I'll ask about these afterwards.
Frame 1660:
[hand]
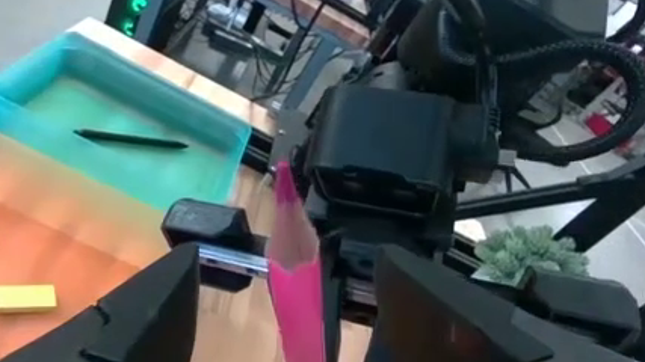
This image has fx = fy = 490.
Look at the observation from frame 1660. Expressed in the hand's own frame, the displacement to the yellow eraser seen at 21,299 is 7.4 in left, 6.1 in down and 8.8 in forward.
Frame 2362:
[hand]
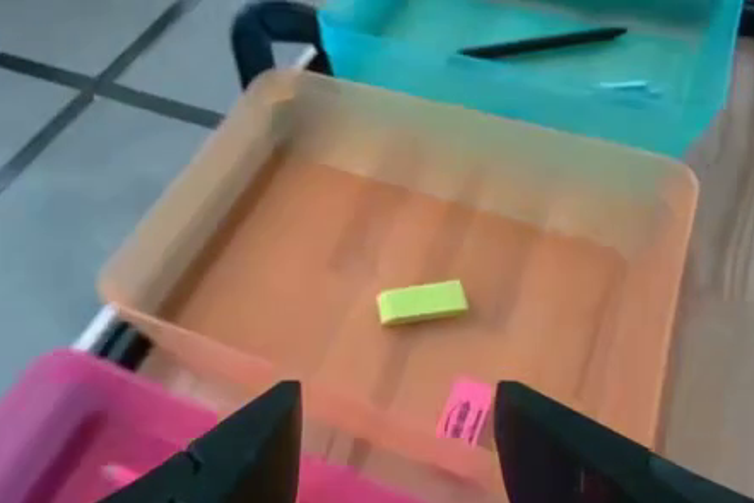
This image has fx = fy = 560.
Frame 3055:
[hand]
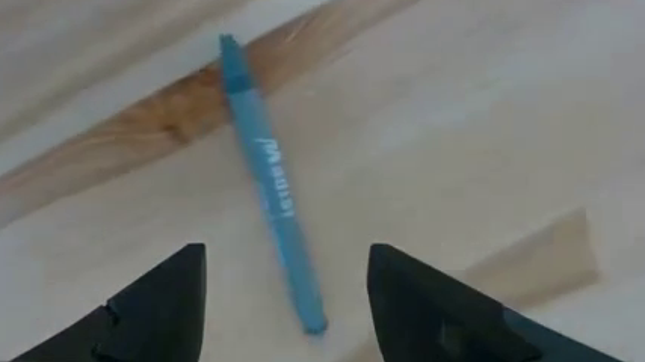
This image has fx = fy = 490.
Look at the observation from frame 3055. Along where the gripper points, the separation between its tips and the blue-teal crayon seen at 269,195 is 1.2 in.
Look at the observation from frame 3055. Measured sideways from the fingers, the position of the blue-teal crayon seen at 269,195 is 0.2 in left.
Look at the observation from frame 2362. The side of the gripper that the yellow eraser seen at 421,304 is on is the right.
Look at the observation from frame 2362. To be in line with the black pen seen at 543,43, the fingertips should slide 5.1 in right.
